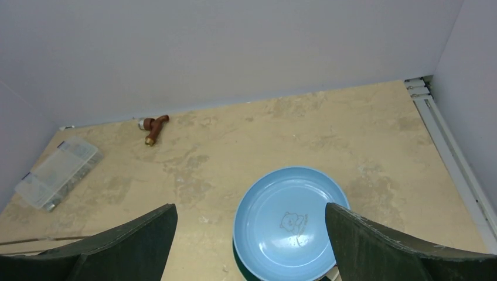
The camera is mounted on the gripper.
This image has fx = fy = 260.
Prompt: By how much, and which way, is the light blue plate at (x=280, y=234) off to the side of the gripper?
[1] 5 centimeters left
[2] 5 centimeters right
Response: [2]

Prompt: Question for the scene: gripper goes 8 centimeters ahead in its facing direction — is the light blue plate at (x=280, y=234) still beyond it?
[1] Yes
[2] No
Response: [1]

